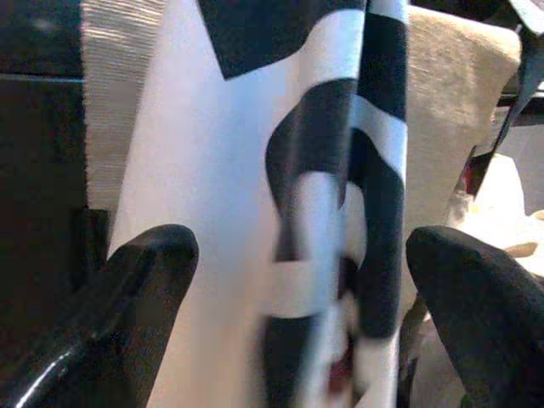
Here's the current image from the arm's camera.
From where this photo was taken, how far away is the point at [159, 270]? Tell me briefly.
Estimated at 0.076 metres.
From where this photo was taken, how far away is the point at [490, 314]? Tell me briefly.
Estimated at 0.068 metres.
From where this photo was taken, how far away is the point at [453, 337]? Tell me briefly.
Estimated at 0.081 metres.
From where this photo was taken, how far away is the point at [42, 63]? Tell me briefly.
Estimated at 0.135 metres.
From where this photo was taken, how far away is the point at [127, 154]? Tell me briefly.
Estimated at 0.156 metres.
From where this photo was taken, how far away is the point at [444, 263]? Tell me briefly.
Estimated at 0.085 metres.
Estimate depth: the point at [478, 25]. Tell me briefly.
Estimated at 0.261 metres.
